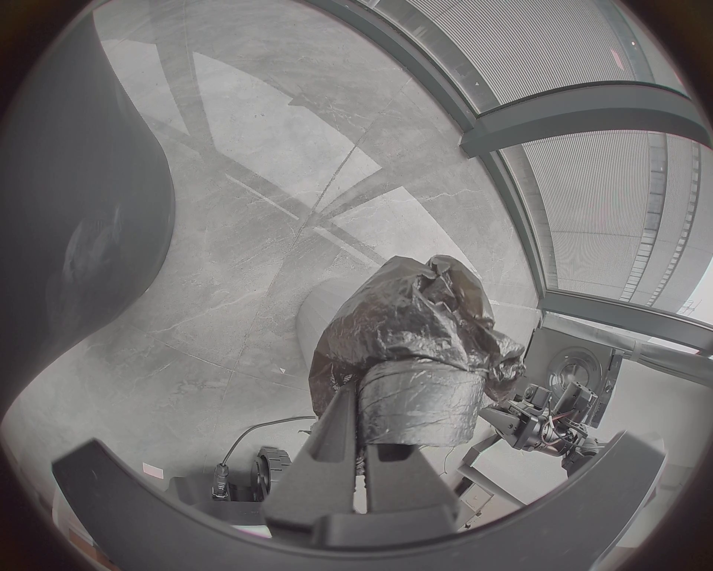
I'd like the distance from the camera to pixel [288, 136]. A rough figure will do.

11 inches.

Distance, pixel [272, 159] to pixel [449, 135]? A rough figure will do.

22 inches.

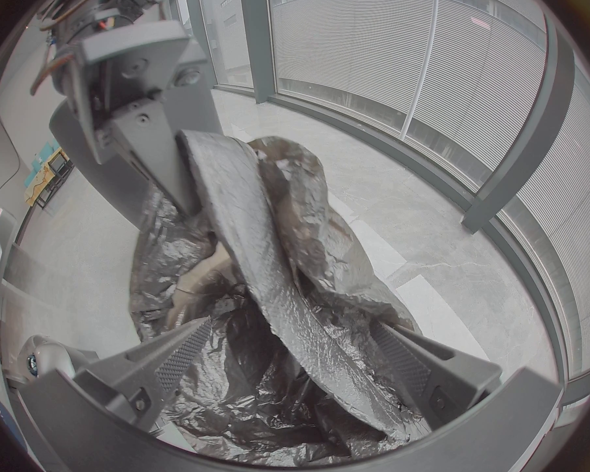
I'd like the distance from the camera to pixel [384, 157]. A rough figure will do.

26 inches.

Distance, pixel [280, 105] to pixel [378, 227]? A rough figure will do.

43 inches.

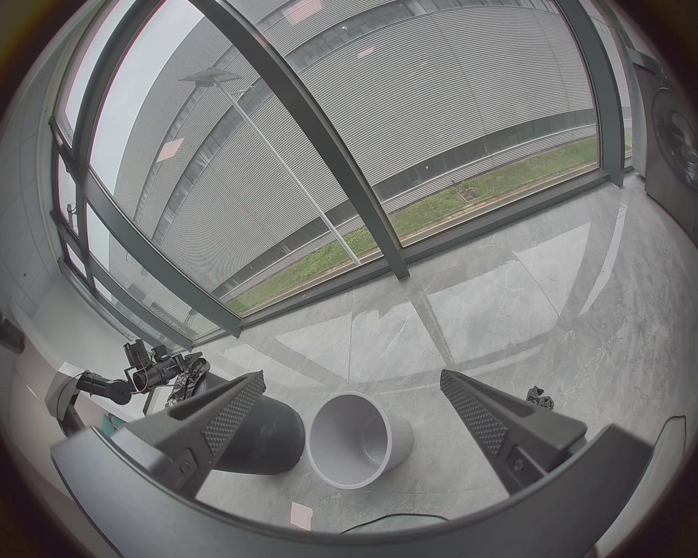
I'd like the distance from the camera to pixel [261, 411]. A rough figure will do.

21 inches.

Distance, pixel [231, 373] to pixel [358, 206]? A rough figure will do.

56 inches.

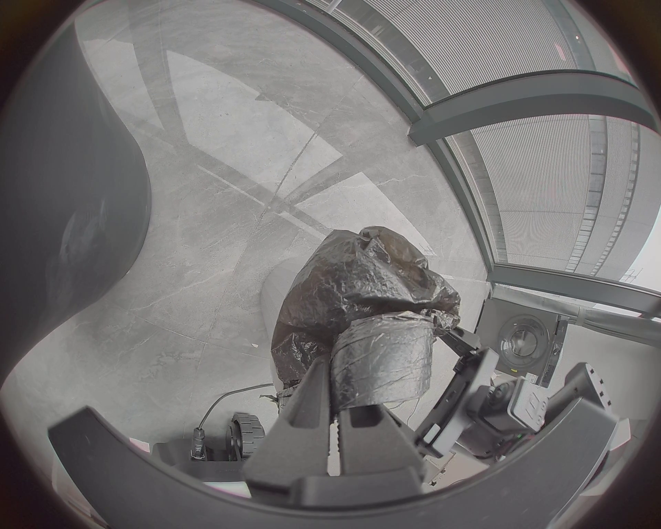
I'd like the distance from the camera to pixel [454, 361]. A rough figure will do.

44 inches.

Distance, pixel [489, 313] to pixel [454, 361]? A rough figure will do.

22 inches.

